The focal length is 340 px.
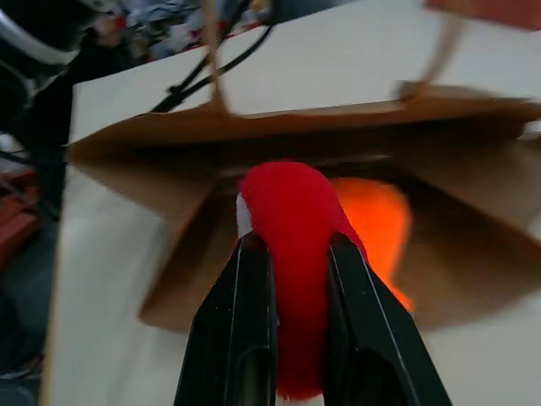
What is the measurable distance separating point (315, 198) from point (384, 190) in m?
0.13

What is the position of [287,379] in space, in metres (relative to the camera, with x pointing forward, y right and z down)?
(0.068, 0.004, 0.036)

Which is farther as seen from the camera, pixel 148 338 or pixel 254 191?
pixel 148 338

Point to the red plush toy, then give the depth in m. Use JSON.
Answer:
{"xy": [291, 255], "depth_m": 0.072}

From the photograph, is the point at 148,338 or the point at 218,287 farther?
the point at 148,338

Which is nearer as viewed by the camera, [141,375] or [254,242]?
[254,242]

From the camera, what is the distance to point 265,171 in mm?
100

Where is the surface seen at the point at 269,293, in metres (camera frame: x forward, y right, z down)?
(0.062, 0.000, 0.017)

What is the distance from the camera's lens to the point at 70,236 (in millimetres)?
276

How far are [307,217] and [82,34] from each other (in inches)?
9.06

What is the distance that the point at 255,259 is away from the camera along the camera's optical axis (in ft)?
0.23

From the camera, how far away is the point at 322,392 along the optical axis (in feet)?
0.23

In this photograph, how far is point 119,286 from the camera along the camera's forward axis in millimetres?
225

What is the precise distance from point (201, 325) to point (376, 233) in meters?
0.14

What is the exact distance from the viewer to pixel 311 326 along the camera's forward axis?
0.07 meters

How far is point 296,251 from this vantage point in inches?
2.88

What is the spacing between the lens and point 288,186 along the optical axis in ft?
0.30

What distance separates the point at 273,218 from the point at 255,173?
0.02 metres
